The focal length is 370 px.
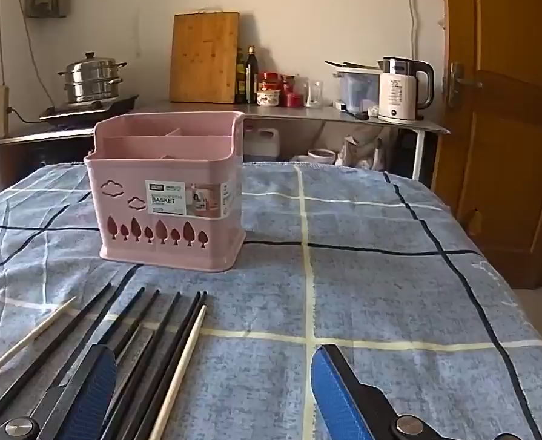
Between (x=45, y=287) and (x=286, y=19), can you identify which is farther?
(x=286, y=19)

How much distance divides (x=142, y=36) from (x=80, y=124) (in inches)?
23.39

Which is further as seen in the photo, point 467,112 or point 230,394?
point 467,112

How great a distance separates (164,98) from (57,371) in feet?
5.482

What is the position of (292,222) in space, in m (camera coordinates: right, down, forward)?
(0.026, 0.003, 0.452)

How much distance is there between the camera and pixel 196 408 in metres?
0.202

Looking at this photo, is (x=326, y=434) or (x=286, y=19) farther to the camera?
(x=286, y=19)

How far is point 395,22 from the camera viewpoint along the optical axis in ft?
4.927

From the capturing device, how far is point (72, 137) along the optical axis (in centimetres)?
125.9

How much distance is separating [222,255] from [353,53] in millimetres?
1521

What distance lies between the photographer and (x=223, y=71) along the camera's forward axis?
5.146 feet

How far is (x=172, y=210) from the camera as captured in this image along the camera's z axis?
336 millimetres

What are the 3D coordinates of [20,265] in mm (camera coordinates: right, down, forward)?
(-264, 44, 330)

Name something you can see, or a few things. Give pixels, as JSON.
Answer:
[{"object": "black chopsticks", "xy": [122, 396]}]

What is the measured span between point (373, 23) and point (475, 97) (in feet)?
1.872

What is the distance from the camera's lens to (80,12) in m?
1.497

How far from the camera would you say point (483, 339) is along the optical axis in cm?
26.2

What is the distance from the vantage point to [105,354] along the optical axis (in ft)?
0.309
